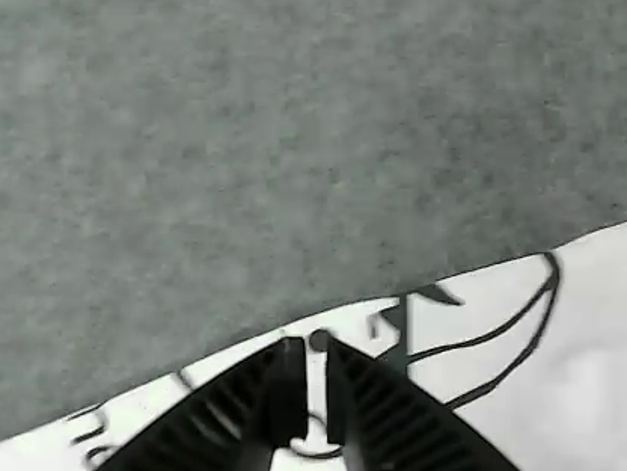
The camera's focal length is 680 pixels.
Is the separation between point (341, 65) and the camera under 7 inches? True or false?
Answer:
False.
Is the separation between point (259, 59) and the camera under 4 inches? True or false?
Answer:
False.
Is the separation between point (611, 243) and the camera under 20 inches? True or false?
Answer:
True.
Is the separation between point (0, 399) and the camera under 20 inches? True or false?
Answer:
True.
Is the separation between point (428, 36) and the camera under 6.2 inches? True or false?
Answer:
False.
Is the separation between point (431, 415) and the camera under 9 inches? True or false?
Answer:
True.
